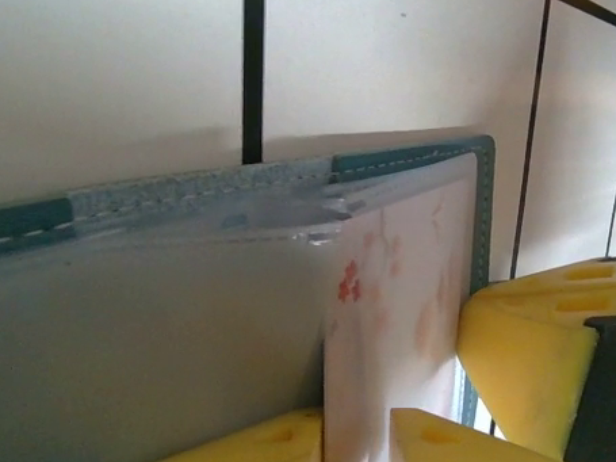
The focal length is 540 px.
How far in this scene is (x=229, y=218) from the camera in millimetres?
77

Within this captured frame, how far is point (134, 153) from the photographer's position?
0.223ft

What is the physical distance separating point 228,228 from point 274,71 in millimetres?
24

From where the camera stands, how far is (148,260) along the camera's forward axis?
0.228ft

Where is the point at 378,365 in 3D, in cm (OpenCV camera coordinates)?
(1.3, 2.5, 10.0)

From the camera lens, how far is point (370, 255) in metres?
0.095

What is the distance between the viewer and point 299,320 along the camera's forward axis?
0.086 metres

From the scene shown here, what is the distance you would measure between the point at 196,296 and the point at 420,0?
0.229 feet

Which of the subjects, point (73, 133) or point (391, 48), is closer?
point (73, 133)

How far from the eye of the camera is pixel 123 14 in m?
0.064

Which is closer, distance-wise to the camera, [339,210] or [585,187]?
[339,210]

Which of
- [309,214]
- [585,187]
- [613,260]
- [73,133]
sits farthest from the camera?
[585,187]

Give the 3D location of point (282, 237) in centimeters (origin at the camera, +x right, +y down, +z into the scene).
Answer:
(-0.4, 0.1, 8.2)

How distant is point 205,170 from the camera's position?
0.248ft

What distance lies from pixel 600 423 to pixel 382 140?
66 mm

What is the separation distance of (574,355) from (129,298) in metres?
0.075

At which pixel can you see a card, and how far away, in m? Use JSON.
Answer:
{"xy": [386, 301], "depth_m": 0.100}

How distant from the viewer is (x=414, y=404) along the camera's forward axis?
0.371 feet
